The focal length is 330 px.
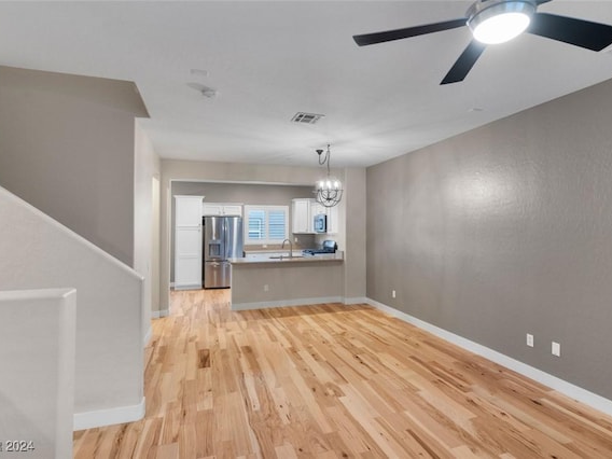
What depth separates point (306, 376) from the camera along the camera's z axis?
129 inches

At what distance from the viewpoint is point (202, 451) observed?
2.20 metres

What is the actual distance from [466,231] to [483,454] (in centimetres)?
252

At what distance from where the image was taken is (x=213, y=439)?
2338 millimetres

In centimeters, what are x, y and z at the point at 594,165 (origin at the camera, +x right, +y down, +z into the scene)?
(240, -53, 270)

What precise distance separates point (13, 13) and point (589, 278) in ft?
14.4

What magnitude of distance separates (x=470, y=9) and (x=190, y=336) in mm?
4534

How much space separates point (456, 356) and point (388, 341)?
0.83 m

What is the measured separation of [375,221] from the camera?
239 inches

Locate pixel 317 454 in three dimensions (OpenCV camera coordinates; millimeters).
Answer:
(75, 1445, 2151)

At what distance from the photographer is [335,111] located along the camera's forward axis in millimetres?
3387

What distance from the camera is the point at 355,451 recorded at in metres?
2.16

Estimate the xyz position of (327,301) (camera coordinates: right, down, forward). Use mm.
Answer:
(414, 1382, 6450)

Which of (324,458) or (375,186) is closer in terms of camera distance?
(324,458)

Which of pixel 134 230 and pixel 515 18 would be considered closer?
pixel 515 18

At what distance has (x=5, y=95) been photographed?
3.33 metres

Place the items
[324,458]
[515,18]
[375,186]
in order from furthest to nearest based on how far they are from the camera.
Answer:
[375,186] → [324,458] → [515,18]

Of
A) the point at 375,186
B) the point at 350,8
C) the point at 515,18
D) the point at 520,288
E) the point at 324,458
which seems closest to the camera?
the point at 515,18

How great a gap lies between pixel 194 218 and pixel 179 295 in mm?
1852

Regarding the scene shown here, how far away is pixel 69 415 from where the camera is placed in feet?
4.32

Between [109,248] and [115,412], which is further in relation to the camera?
[109,248]

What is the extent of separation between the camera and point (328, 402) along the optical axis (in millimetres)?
2792

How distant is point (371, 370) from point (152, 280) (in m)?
3.65
